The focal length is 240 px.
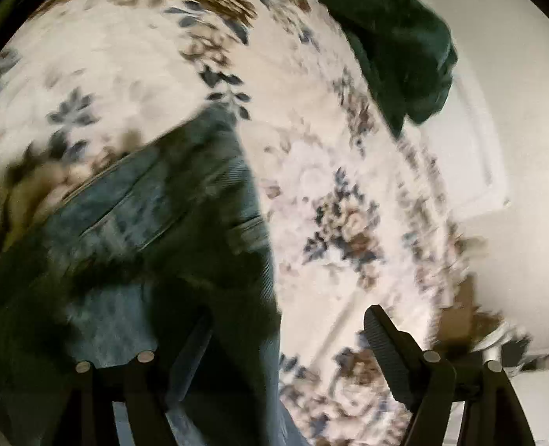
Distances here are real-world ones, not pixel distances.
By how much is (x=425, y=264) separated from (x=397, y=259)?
0.994 ft

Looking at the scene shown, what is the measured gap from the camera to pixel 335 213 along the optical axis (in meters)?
0.375

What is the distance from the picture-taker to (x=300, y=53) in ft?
1.303

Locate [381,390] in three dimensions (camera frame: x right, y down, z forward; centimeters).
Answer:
(23.9, 37.6, 40.5)

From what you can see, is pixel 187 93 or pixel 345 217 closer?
pixel 187 93

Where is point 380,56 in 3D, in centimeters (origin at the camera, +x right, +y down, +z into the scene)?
(35.5, -59.6, 63.3)

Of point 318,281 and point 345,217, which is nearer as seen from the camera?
point 318,281

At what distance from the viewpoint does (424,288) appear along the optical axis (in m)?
0.683

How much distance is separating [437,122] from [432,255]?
912 millimetres

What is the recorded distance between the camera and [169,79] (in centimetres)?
21.8

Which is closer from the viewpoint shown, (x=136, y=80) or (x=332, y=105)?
(x=136, y=80)

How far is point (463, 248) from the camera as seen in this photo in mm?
1472

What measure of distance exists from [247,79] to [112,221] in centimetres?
25.5

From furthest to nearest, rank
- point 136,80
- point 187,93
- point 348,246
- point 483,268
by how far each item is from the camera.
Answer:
point 483,268 → point 348,246 → point 187,93 → point 136,80

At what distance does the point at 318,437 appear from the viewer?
0.881 feet

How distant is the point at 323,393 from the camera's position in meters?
0.291

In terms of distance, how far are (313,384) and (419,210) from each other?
712 mm

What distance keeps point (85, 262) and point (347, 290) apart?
1.181 ft

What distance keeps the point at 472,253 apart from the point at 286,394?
1.952 metres

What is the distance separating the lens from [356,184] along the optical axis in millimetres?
440

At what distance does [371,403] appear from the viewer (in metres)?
0.373

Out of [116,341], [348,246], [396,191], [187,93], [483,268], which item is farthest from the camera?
[483,268]

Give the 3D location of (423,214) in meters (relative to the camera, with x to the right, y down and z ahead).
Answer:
(0.567, -0.043, 0.787)
